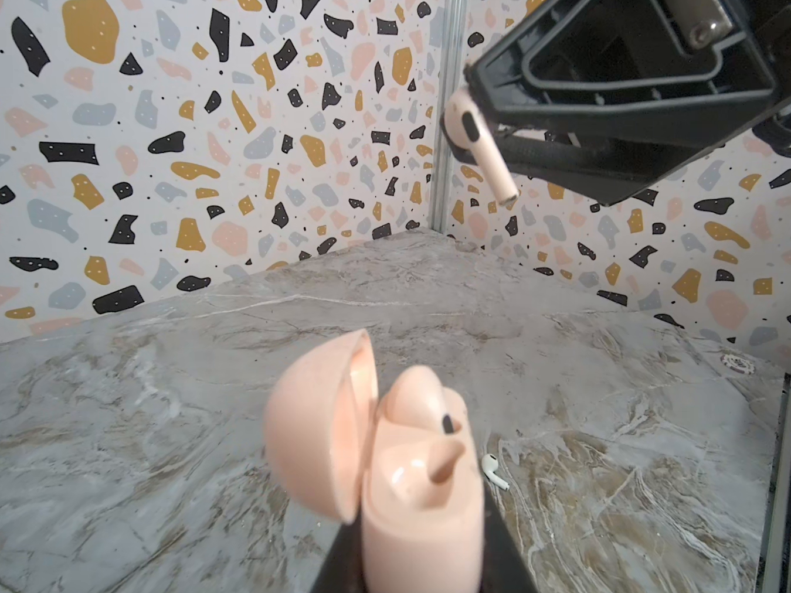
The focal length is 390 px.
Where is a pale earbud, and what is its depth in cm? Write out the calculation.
Position in the image: (477, 144)
Edges: (450, 96), (505, 206)
Span in the image = √((505 − 450)² + (206 − 96)²) = 123 px
True span ≈ 3.1 cm
Distance = focal length × true span ÷ span in the image = 390 × 3.1 ÷ 123 = 9.8 cm
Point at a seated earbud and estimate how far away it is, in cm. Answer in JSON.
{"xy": [421, 396], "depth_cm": 8.3}
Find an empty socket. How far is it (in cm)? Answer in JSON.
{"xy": [440, 467], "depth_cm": 7.1}
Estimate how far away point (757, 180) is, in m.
0.597
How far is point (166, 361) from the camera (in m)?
0.471
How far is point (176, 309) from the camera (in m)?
0.571
